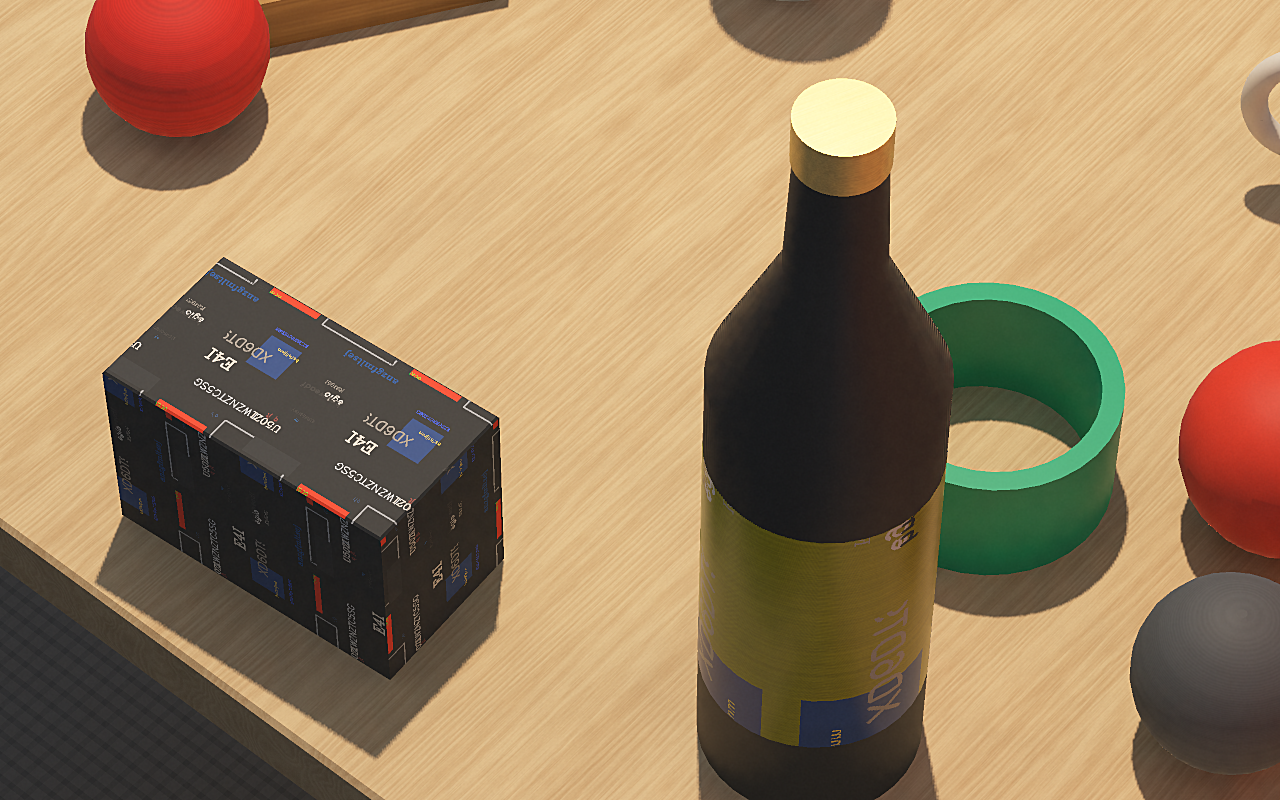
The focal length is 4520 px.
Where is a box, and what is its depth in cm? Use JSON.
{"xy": [307, 466], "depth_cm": 148.4}
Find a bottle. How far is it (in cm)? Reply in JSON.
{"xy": [822, 484], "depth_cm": 135.4}
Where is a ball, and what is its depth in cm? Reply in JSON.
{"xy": [1213, 673], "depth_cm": 145.8}
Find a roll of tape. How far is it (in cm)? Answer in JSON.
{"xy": [1051, 373], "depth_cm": 158.9}
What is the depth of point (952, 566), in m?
1.555
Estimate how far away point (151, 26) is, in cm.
163.6
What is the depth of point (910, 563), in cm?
140.3
